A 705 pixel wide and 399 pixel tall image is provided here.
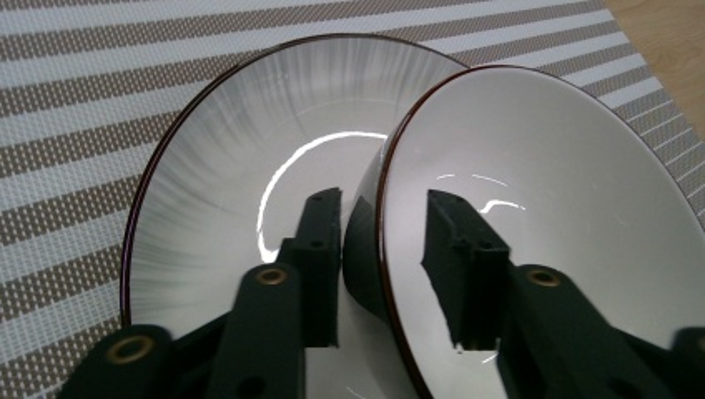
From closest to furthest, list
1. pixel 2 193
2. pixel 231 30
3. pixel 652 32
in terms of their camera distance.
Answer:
pixel 2 193 < pixel 231 30 < pixel 652 32

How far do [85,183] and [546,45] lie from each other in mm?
276

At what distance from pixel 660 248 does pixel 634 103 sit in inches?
7.28

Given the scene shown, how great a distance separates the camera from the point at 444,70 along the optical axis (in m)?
0.16

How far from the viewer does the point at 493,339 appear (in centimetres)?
7.7

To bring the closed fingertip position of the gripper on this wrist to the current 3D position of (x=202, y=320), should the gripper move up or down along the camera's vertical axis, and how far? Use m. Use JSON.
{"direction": "down", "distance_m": 0.031}

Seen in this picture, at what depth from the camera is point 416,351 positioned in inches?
5.44

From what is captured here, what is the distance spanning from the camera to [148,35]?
151 mm

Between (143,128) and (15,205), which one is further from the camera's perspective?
(143,128)

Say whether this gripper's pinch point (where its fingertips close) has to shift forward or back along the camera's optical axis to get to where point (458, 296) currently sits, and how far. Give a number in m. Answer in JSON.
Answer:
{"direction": "back", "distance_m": 0.036}

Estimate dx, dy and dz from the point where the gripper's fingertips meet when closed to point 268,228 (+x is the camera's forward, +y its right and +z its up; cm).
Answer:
(2.1, -4.1, -0.3)

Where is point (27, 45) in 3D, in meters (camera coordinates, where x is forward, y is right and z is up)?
(0.134, -0.121, 0.057)

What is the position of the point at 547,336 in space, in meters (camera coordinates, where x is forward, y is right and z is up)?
(0.055, 0.030, -0.021)

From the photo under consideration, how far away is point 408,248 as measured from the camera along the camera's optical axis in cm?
14.4

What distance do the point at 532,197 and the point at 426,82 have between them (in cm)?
6.9

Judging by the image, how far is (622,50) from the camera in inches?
11.01

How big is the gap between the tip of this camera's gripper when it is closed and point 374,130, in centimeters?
6.1

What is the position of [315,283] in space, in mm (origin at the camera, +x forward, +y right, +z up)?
(75, -8, -17)

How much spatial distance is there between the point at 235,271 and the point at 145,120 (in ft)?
0.23

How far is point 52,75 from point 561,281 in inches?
6.91

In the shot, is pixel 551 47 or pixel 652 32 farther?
pixel 652 32

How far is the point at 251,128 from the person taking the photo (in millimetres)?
135

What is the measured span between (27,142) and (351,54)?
0.397 ft

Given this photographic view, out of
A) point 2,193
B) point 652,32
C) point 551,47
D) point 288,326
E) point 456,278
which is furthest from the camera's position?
point 652,32

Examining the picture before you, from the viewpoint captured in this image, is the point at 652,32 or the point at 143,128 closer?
the point at 143,128

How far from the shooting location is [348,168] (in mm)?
154

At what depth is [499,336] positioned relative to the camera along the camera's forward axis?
75mm
